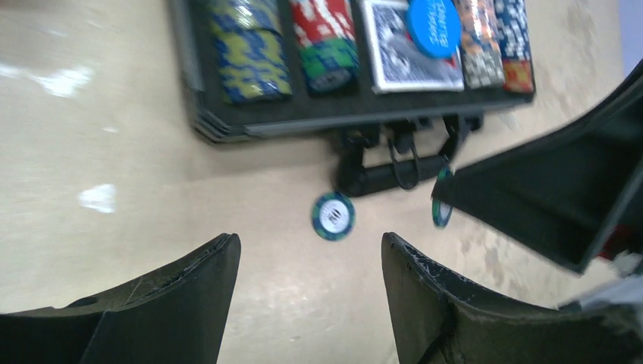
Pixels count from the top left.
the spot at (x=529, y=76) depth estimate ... 31 centimeters
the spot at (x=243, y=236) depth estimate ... 23 centimeters
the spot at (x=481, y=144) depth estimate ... 37 centimeters
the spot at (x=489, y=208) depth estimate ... 17 centimeters
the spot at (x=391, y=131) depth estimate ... 28 centimeters
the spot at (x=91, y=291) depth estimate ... 19 centimeters
